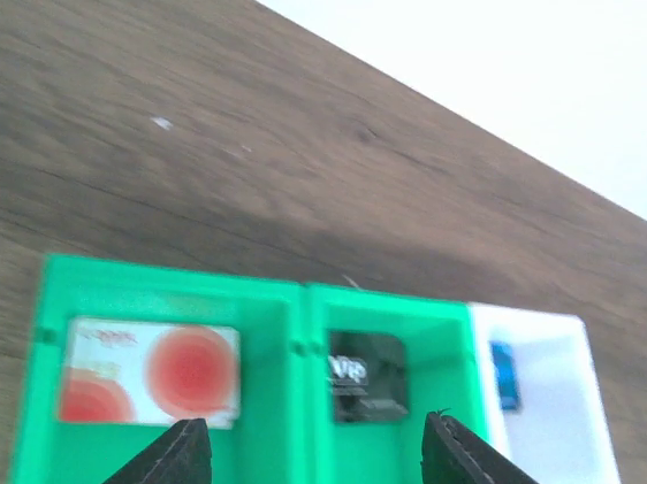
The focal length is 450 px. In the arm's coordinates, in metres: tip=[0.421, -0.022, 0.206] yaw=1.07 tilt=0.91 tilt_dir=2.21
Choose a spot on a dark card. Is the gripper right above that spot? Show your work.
Dark card: pixel (367, 362)
Spot straight below the gripper: (157, 450)
Error right in the image: about 0.128 m
Error up in the image: about 0.055 m
Image right, in the arm's axes = (cos(yaw), sin(yaw)) = (cos(1.07), sin(1.07)) = (0.480, 0.877)
Image up, in the arm's axes = (-sin(yaw), cos(yaw)) = (-0.877, 0.480)
Move = error right * image right + error up * image up = 0.128 * (0.480, 0.877) + 0.055 * (-0.877, 0.480) = (0.013, 0.139) m
Goal = tip + move = (0.421, -0.022) + (0.013, 0.139) = (0.434, 0.117) m
Length of the move = sqrt(0.013^2 + 0.139^2) = 0.140 m
Lined up (within 0.02 m)? 0.140 >= 0.02, so no
